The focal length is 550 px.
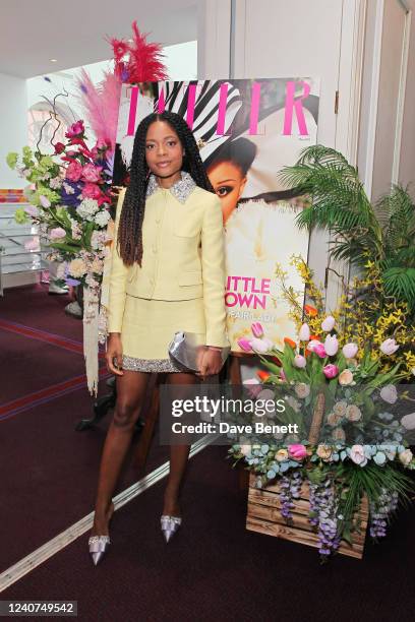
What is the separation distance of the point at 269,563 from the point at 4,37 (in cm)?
538

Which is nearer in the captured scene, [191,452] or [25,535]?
[25,535]

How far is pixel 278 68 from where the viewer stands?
2.45m

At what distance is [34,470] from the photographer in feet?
8.54

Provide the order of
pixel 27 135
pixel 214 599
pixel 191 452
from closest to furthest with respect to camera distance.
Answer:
1. pixel 214 599
2. pixel 191 452
3. pixel 27 135

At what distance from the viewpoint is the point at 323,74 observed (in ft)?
7.73

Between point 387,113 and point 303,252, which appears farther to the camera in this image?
point 387,113

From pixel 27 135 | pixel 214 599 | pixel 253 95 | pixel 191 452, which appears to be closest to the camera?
pixel 214 599

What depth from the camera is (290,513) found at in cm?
205

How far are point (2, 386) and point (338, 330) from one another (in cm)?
242

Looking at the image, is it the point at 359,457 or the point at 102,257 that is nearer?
the point at 359,457

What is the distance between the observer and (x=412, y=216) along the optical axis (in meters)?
2.44

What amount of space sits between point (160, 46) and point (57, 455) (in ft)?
6.54

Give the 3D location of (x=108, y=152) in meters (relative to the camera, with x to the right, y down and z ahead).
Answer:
(-0.45, -0.72, 2.50)

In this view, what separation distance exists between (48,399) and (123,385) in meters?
1.72

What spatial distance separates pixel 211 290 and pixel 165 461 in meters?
1.21

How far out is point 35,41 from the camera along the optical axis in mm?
5465

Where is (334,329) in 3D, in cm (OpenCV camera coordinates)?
(54, 8, 235)

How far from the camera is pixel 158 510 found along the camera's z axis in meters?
2.29

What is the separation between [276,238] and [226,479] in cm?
115

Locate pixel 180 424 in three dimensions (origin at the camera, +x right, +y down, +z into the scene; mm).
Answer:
(-100, 421, 2043)

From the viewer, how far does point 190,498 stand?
2.40 m

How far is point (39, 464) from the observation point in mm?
2650
